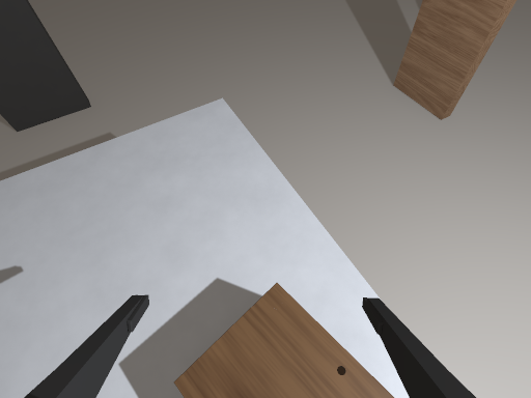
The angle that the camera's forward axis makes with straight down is 35 degrees.
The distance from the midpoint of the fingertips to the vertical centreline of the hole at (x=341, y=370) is 6.9 centimeters.
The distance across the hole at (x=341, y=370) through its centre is 0.8 centimeters.
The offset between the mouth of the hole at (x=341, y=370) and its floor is 0.7 centimeters.
